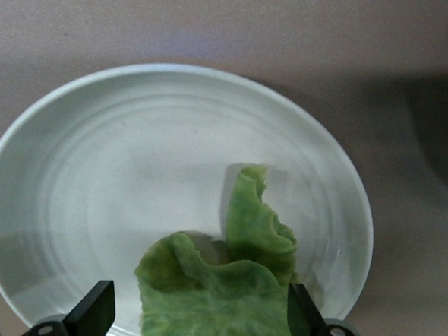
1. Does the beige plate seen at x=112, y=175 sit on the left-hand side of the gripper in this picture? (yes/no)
yes
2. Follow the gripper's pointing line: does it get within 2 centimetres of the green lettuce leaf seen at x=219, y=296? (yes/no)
yes
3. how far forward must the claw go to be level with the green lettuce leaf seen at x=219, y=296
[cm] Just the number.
0.5
